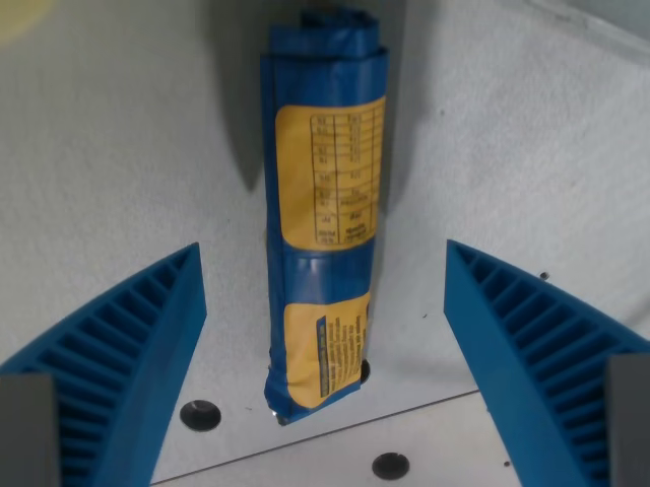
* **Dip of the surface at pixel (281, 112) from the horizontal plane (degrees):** 44
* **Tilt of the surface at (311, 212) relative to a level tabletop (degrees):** 18
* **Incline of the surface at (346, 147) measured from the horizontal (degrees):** 5
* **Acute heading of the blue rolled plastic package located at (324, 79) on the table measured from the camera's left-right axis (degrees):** 88
